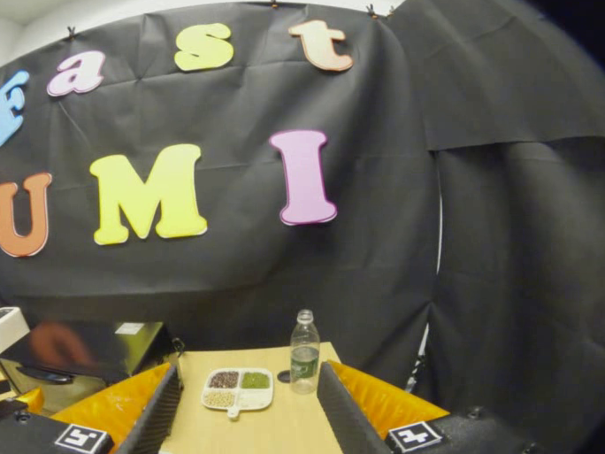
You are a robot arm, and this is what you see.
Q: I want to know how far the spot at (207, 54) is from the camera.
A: About 70.8 centimetres.
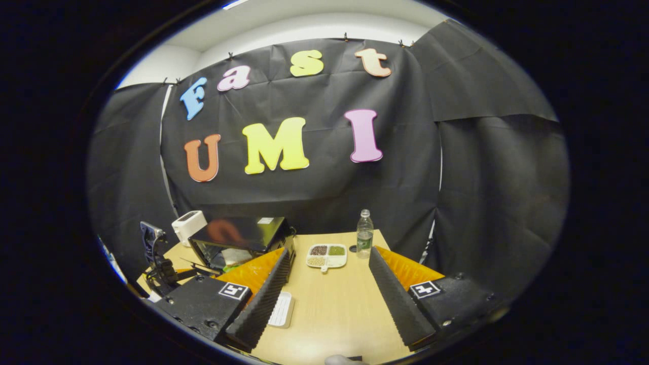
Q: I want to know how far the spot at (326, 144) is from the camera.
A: About 76.4 centimetres.
